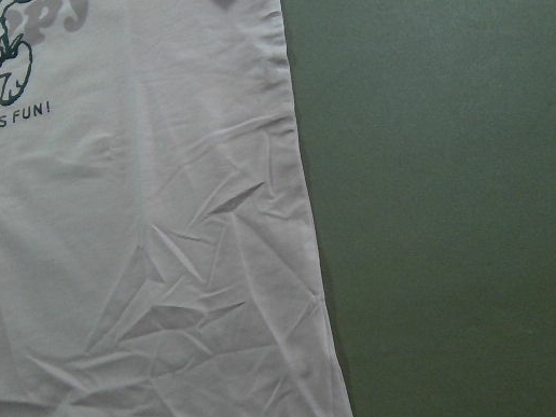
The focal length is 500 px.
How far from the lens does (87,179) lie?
1.178ft

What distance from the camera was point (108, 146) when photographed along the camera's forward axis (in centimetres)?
36.1

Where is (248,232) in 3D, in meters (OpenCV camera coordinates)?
(-0.018, 0.015, 0.312)

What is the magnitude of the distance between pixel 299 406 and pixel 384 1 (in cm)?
25.7

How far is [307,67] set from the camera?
328 millimetres

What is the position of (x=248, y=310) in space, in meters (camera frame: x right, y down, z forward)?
(-0.017, 0.061, 0.300)

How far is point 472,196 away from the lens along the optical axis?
0.904 feet

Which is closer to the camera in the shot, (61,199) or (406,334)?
(406,334)

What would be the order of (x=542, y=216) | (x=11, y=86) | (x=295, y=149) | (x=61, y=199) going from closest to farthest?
(x=542, y=216), (x=295, y=149), (x=61, y=199), (x=11, y=86)

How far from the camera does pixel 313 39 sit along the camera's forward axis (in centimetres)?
33.2

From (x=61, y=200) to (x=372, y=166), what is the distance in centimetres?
22.0

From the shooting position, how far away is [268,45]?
341mm

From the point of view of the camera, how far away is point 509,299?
0.844ft

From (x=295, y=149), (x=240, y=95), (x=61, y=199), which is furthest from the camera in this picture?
(x=61, y=199)

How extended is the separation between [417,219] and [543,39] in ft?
0.430

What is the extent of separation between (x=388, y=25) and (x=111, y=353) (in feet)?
0.897

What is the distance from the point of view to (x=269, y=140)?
323 millimetres

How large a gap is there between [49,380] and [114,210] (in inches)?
4.54

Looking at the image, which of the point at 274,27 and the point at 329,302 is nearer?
the point at 329,302

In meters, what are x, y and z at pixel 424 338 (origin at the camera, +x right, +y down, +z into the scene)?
(0.079, 0.070, 0.266)

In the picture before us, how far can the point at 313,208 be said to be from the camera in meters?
0.303

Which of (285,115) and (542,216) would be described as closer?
(542,216)

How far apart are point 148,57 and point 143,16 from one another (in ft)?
0.121
